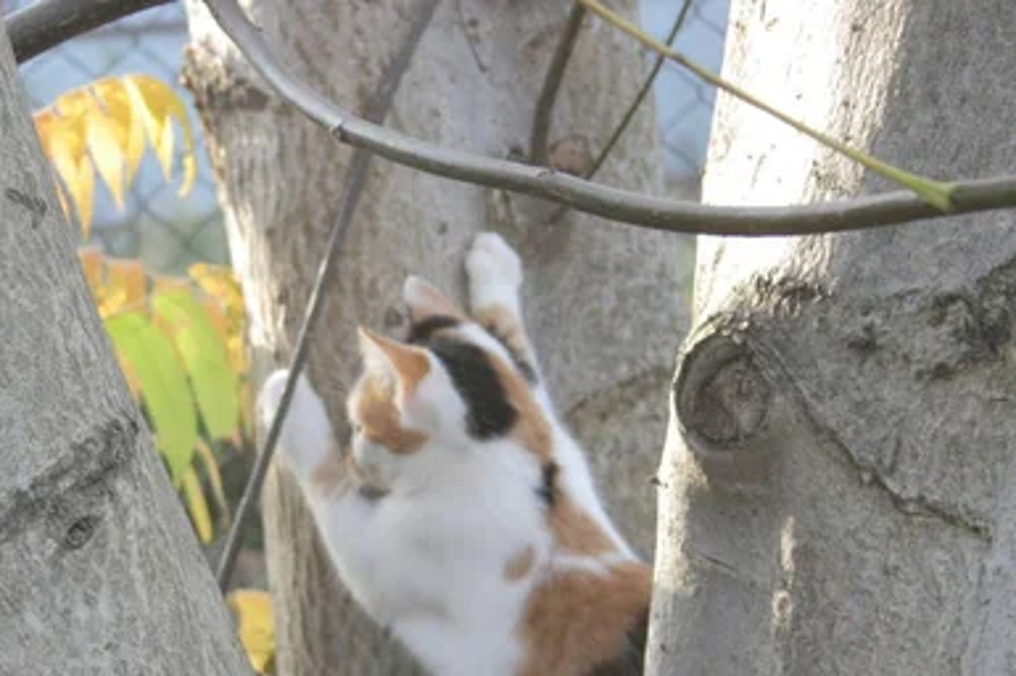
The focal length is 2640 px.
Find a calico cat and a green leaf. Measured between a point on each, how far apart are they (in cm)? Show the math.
Calico cat: pixel (489, 553), depth ≈ 156.5 cm
Green leaf: pixel (159, 386), depth ≈ 147.0 cm
Gap in the image plane ≈ 21.0 cm
Depth gap = 156.5 - 147.0 = 9.5 cm
Distance = sqrt(gap in the image plane^2 + depth gap^2) = sqrt(21.0^2 + 9.5^2) = 23.0 cm
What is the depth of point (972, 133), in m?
0.992
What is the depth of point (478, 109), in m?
1.467
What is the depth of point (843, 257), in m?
1.010
